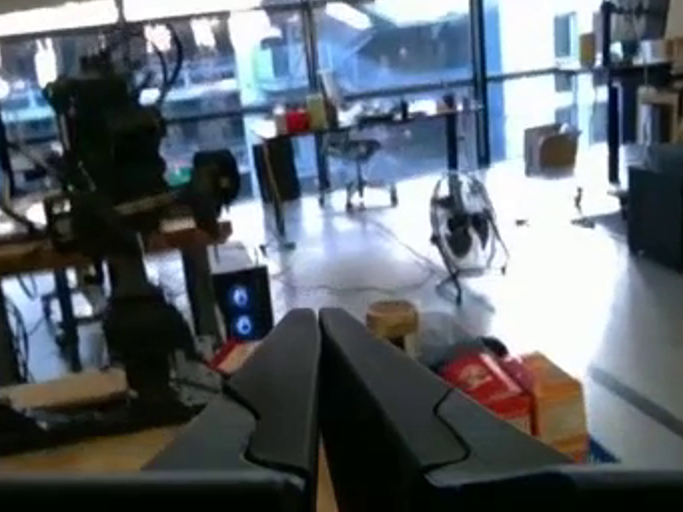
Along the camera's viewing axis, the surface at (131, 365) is 0.75 m out.
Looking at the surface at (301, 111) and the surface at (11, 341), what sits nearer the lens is the surface at (11, 341).
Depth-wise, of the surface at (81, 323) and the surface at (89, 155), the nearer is the surface at (89, 155).
